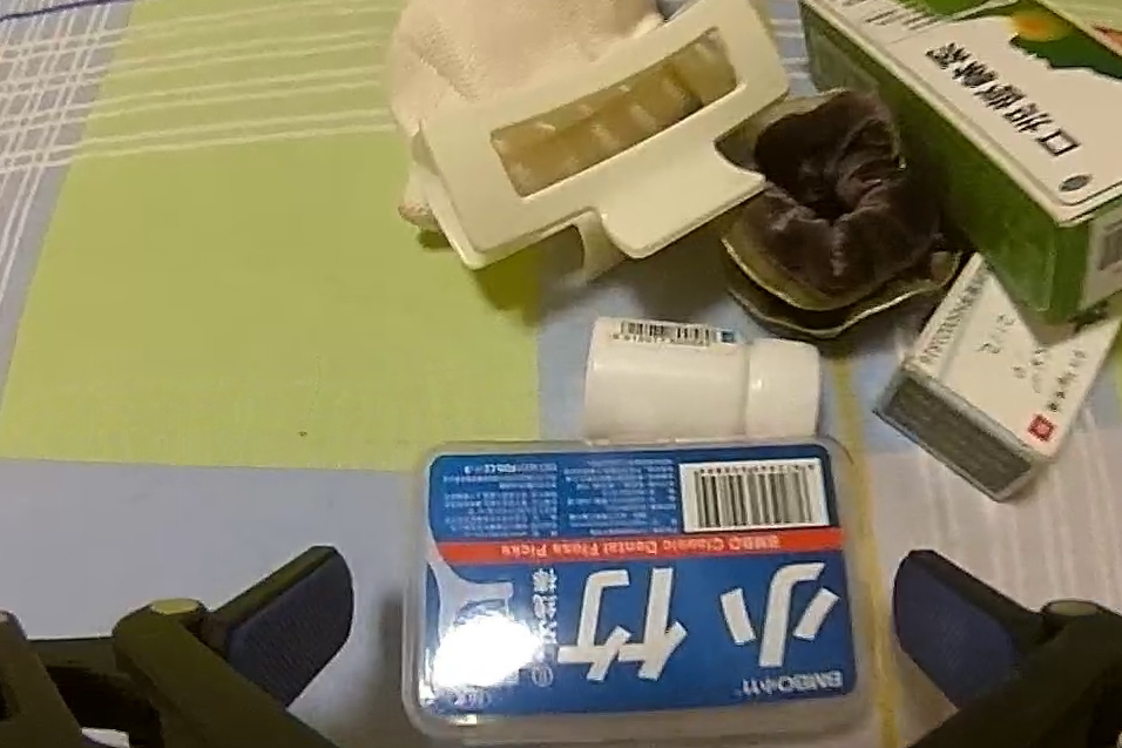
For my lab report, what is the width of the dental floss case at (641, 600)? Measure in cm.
I'd estimate 5.4cm.
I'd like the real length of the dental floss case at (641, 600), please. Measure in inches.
Somewhere around 3.2in.
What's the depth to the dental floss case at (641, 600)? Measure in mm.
147mm.
